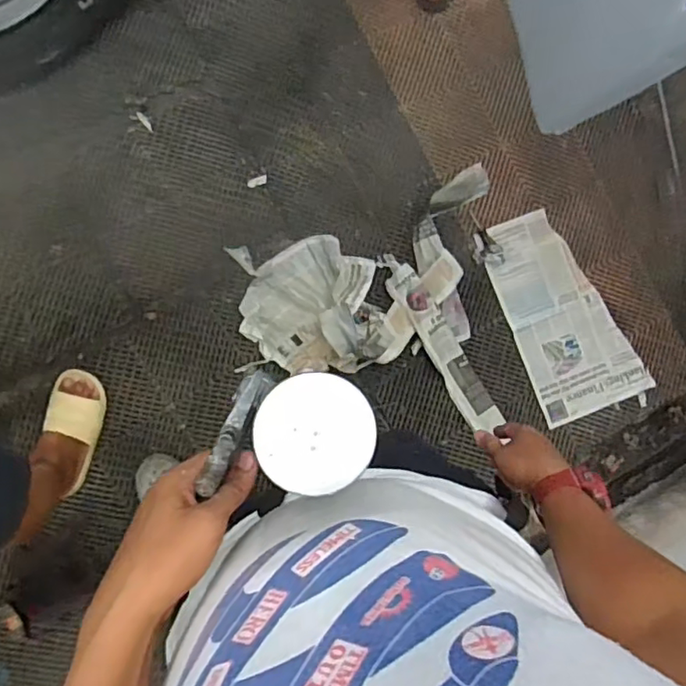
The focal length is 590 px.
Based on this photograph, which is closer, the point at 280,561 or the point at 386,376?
the point at 280,561

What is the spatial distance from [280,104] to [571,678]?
151.1 cm

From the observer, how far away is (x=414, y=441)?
83.8 cm

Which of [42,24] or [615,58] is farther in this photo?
[42,24]

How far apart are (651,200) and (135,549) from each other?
162.9 cm

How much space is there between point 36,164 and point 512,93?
47.29 inches

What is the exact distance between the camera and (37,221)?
143.4cm

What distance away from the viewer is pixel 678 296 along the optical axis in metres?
1.626

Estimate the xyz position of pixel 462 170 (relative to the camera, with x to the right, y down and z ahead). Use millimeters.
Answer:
(315, -451, 1508)

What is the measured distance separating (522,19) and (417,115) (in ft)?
1.373

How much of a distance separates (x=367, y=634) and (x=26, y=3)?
1455 millimetres

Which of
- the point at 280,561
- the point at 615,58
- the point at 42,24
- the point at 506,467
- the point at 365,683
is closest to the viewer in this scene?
the point at 365,683

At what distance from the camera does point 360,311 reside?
4.667ft

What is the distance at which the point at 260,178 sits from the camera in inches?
58.20

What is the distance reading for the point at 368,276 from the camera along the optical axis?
1418 mm

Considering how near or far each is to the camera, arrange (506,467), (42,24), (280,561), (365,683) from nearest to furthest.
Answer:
(365,683) < (280,561) < (506,467) < (42,24)

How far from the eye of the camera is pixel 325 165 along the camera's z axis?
4.950 ft

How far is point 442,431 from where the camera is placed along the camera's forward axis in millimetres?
1479

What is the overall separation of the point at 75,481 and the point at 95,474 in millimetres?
47

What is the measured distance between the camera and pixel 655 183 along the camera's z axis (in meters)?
1.558

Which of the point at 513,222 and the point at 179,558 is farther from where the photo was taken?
the point at 513,222

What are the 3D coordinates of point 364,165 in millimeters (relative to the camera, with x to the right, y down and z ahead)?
(59, -459, 1511)

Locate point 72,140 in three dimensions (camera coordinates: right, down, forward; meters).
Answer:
(-0.626, -0.478, 1.419)
